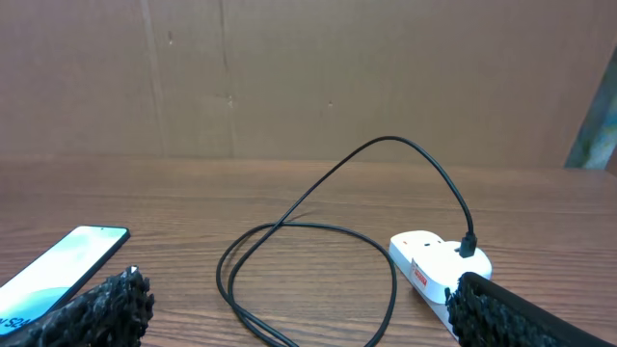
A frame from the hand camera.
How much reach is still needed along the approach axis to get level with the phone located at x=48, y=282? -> About 0.175 m
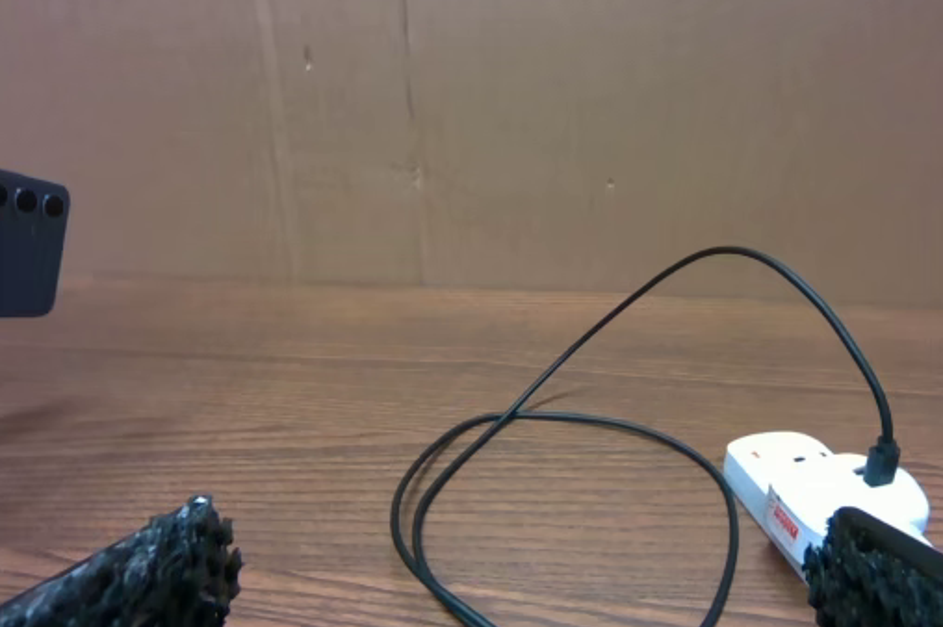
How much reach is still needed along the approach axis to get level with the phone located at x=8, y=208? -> About 0.256 m
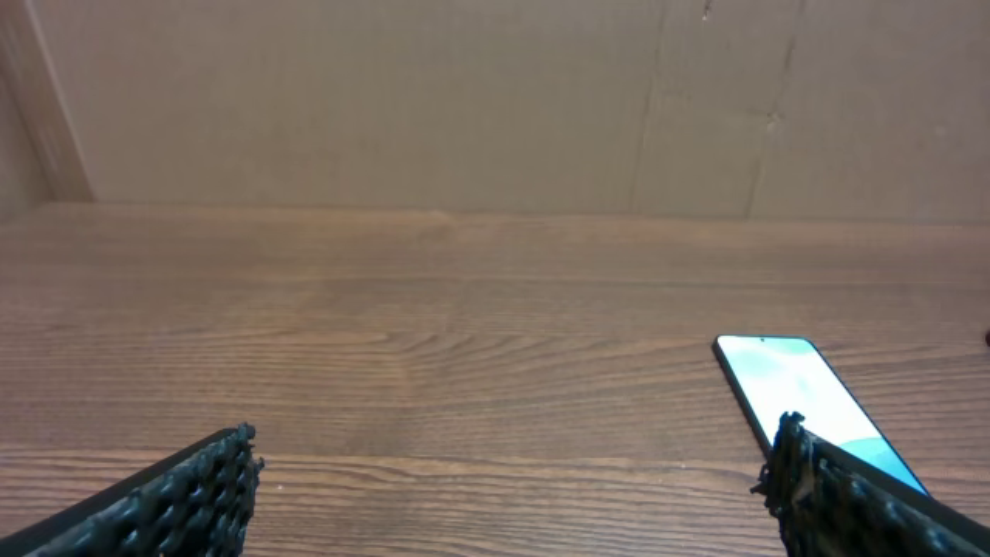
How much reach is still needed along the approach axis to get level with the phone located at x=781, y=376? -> About 0.219 m
